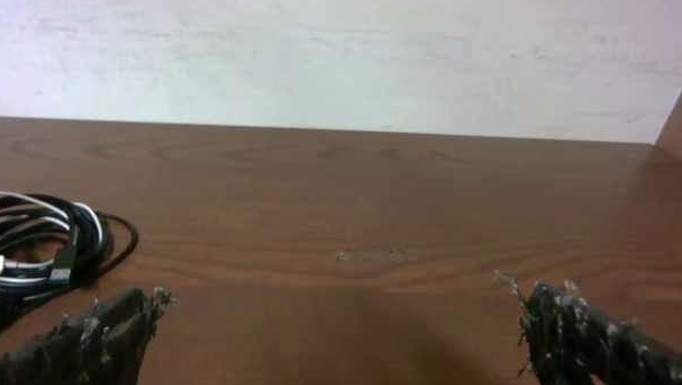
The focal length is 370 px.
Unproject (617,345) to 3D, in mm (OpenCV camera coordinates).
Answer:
(49, 27, 66)

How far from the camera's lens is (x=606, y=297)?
0.333 meters

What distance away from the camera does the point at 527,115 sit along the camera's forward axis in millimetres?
611

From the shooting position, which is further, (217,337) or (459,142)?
(459,142)

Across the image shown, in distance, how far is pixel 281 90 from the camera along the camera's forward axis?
0.581 m

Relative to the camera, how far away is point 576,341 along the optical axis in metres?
0.076

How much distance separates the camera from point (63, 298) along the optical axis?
29.7 centimetres

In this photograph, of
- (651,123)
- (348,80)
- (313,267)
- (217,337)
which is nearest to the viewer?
(217,337)

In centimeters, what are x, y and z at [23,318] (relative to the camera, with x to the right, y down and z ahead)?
(-24.7, 9.7, 27.9)

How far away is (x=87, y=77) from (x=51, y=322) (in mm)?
435

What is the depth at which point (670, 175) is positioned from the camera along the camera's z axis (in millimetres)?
543

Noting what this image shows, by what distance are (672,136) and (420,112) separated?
1.345ft

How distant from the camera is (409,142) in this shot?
0.592m

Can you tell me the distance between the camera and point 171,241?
36.4 cm

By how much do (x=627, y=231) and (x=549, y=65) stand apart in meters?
0.282

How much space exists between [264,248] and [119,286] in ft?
0.422

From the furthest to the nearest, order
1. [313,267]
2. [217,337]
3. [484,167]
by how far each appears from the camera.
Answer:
[484,167], [313,267], [217,337]

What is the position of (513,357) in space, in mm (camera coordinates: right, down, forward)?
(129, 122, 278)

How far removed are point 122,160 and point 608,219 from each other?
61.8 centimetres

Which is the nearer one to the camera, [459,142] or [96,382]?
[96,382]

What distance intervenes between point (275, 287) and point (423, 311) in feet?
0.418

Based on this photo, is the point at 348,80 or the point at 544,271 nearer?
the point at 544,271

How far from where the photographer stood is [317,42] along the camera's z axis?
0.545m
